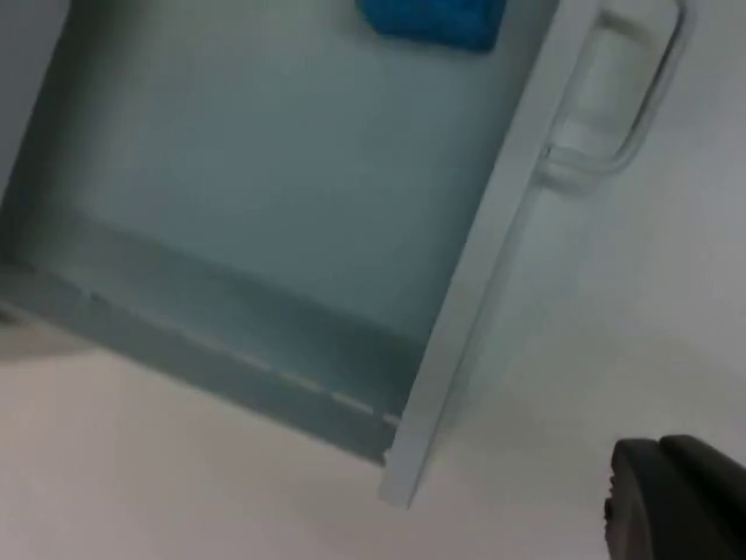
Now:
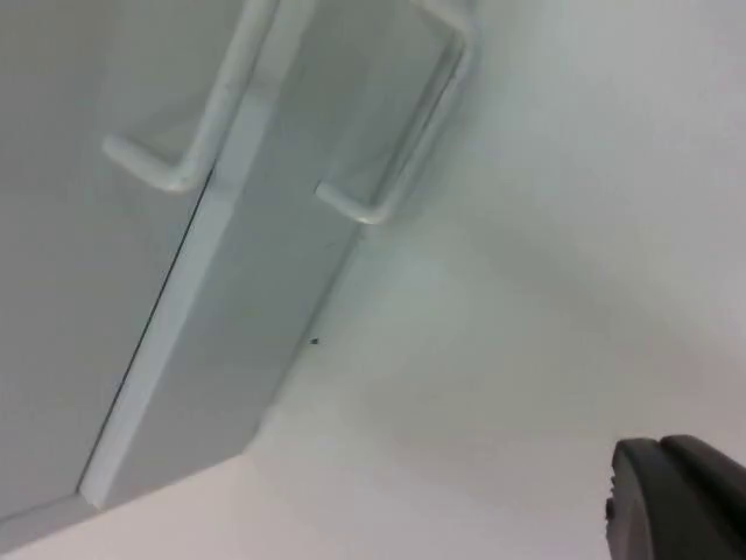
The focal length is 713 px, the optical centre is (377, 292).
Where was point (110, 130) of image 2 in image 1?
out of view
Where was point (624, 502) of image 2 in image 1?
on the gripper
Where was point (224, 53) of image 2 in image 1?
out of view
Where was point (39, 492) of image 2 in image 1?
out of view
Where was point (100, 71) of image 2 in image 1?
out of view
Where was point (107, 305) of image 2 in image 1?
out of view
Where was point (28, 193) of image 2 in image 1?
out of view
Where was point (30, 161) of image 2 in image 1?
out of view
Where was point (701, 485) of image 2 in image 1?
on the gripper
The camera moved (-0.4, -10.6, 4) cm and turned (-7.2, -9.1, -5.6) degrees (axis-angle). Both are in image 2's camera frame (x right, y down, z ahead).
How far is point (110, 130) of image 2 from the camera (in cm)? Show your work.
Match in image 1: out of view, so can't triangulate
Depth by eye ≈ 17.1 cm
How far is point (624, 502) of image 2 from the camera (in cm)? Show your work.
Match in image 1: it moves with the camera, so can't triangulate
Depth by eye ≈ 11.1 cm
